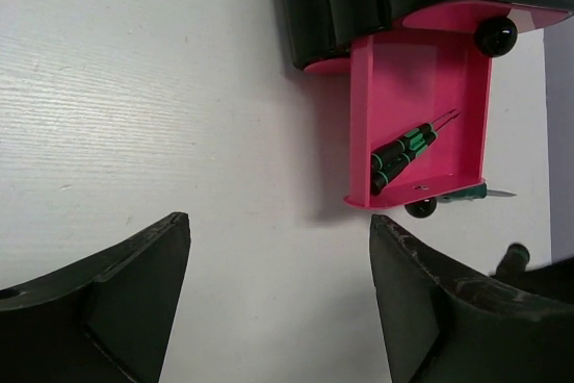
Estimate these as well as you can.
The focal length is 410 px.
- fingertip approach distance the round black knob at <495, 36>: 191 mm.
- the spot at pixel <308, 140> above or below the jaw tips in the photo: Above.
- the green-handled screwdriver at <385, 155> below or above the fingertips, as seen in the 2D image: Above.
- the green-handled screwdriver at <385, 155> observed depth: 358 mm.
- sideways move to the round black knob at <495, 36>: 155 mm to the right.
